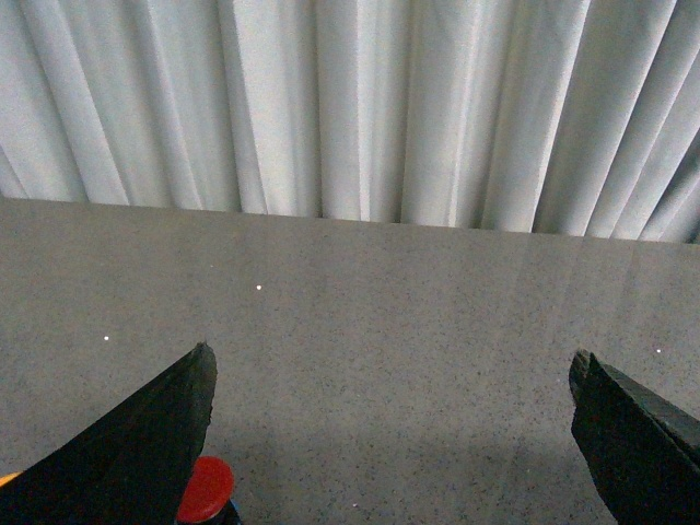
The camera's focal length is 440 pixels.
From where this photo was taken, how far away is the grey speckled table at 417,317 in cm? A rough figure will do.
50
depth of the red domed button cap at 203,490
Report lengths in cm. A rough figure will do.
23
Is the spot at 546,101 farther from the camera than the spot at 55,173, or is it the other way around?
spot at 55,173
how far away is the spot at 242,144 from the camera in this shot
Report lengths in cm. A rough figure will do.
64
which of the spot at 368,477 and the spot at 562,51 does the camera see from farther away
spot at 562,51
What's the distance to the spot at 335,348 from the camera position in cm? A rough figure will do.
46
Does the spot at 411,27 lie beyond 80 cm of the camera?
No.
